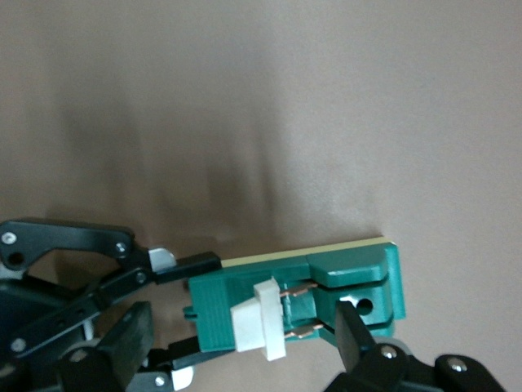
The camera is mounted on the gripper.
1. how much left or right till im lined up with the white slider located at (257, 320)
I'd say 0.8 centimeters right.
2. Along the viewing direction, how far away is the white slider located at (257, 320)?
Estimated at 15.6 centimeters.
